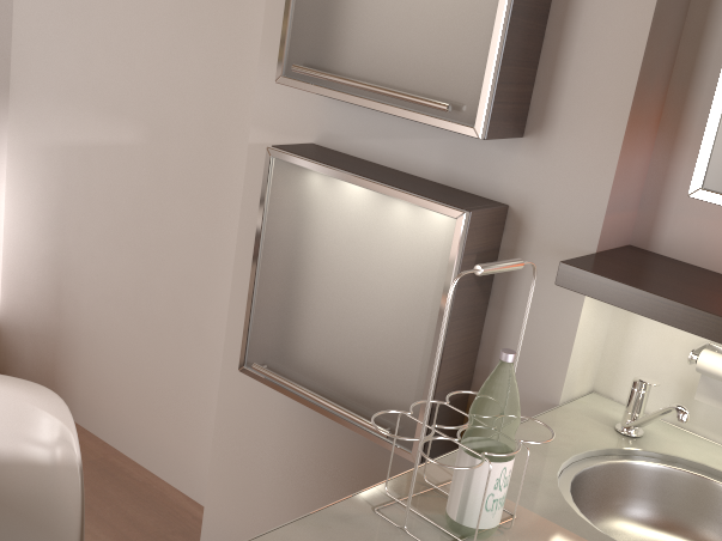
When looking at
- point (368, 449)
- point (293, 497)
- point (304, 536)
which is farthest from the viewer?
point (293, 497)

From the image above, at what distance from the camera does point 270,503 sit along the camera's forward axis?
298 cm

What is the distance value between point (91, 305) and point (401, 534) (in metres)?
2.23

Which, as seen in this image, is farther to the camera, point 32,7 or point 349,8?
point 32,7

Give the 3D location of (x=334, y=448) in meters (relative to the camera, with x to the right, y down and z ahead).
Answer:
(-0.07, 0.47, 2.79)

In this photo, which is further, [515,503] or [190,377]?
[190,377]

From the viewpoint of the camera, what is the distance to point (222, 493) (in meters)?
3.12

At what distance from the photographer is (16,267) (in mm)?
3952

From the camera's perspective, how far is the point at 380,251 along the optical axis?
7.88 feet

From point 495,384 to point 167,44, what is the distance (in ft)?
6.45

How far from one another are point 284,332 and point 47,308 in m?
1.55

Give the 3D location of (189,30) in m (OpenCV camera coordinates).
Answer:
(-0.51, -0.71, 3.17)

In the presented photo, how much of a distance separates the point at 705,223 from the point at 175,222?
66.7 inches

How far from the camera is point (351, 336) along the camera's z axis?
249 cm

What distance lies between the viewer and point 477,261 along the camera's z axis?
91.6 inches

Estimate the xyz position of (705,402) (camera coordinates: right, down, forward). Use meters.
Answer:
(0.72, 0.28, 2.23)

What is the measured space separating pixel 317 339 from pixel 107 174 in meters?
1.30

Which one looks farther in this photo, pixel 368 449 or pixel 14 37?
pixel 14 37

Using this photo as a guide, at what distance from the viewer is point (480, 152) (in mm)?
2389

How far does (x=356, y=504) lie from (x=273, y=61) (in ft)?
4.50

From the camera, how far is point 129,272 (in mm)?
3509

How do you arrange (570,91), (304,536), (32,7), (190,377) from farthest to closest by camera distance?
1. (32,7)
2. (190,377)
3. (570,91)
4. (304,536)

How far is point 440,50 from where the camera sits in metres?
2.23
